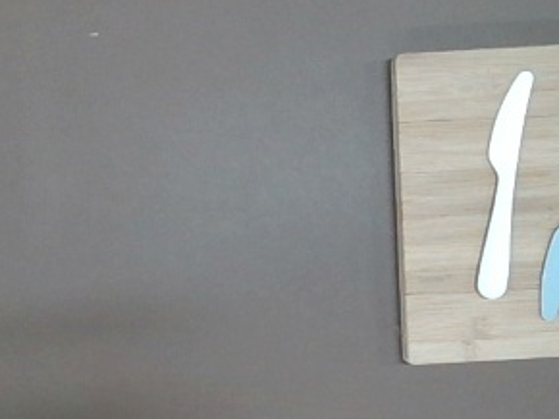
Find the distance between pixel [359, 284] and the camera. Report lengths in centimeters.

approx. 59.5 cm

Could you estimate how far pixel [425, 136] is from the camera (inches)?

approx. 23.3 in

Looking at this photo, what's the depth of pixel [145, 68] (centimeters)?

approx. 58.1 cm

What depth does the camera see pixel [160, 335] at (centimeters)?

approx. 57.6 cm

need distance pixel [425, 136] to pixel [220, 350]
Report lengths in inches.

approx. 9.0 in

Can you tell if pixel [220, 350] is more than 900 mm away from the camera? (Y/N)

N

